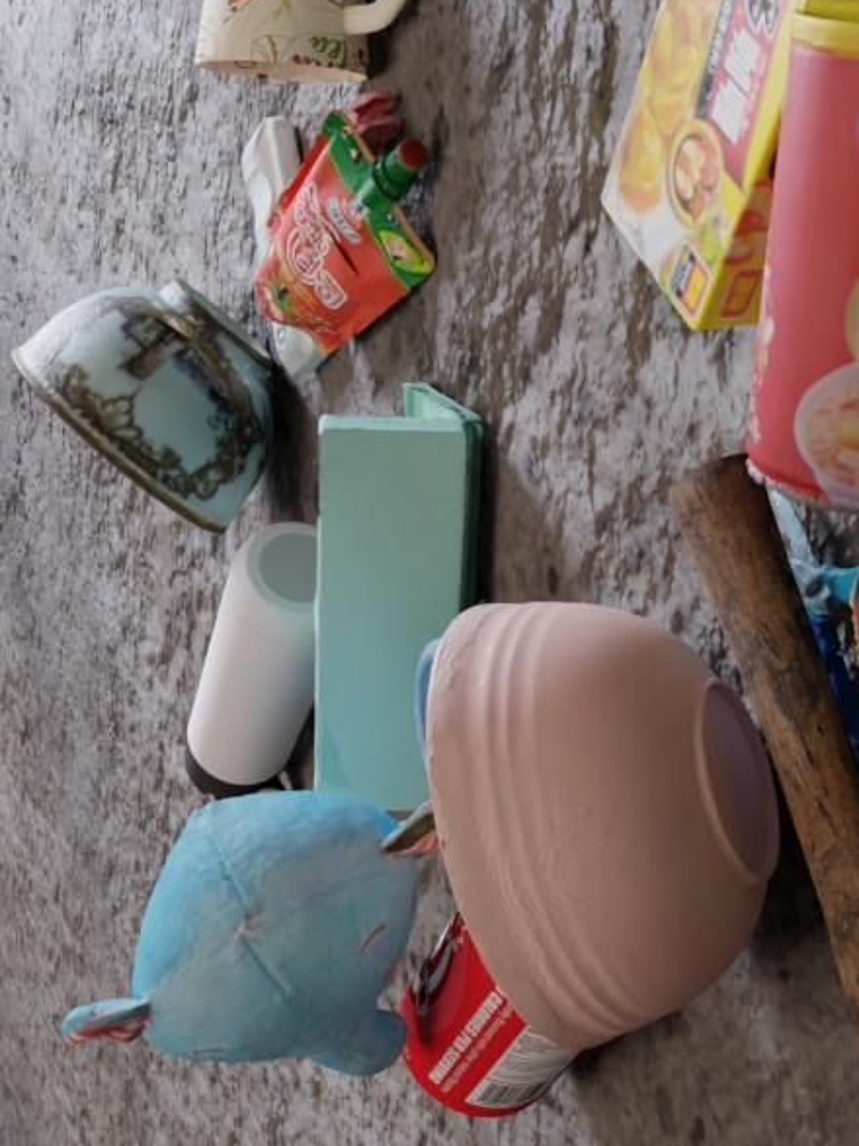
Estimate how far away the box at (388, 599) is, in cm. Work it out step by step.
Opposite edges: (407, 384), (396, 815)
Real size ≈ 20.1 cm
Size in the image = √((407 − 396)² + (815 − 384)²) = 431 px
Focal length ≈ 1790 px
Distance from the camera = focal length × real size / size in the image = 1790 × 20.1 / 431 = 83.5 cm
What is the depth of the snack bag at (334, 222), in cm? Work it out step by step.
Opposite edges: (333, 110), (331, 351)
Real size ≈ 11.5 cm
Size in the image = √((333 − 331)² + (351 − 110)²) = 241 px
Distance from the camera = focal length × real size / size in the image = 1790 × 11.5 / 241 = 85.4 cm
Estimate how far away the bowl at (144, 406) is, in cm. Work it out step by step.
Opposite edges: (48, 319), (252, 490)
Real size ≈ 15.2 cm
Size in the image = √((252 − 48)² + (490 − 319)²) = 266 px
Distance from the camera = focal length × real size / size in the image = 1790 × 15.2 / 266 = 102.3 cm
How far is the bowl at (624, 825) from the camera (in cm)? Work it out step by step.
Opposite edges: (585, 603), (585, 1050)
Real size ≈ 14.7 cm
Size in the image = 1050 − 603 = 447 px
Distance from the camera = focal length × real size / size in the image = 1790 × 14.7 / 447 = 58.9 cm
